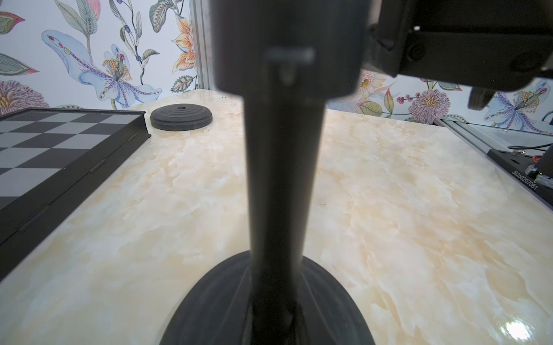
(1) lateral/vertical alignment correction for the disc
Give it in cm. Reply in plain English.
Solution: It needs 16.8 cm left and 0.7 cm up.
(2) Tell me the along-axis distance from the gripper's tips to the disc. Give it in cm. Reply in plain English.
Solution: 29.1 cm forward.
